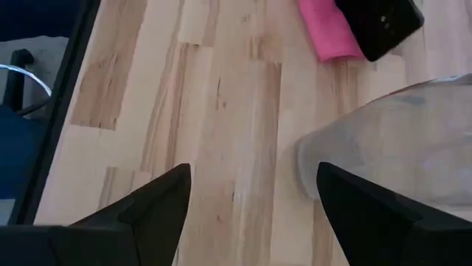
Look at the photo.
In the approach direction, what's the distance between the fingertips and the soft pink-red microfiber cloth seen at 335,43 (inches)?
~9.1 in
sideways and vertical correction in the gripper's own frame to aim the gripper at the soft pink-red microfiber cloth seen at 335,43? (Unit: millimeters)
right: 119 mm, then up: 56 mm
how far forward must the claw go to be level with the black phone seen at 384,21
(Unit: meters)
~0.218 m
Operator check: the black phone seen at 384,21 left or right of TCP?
right
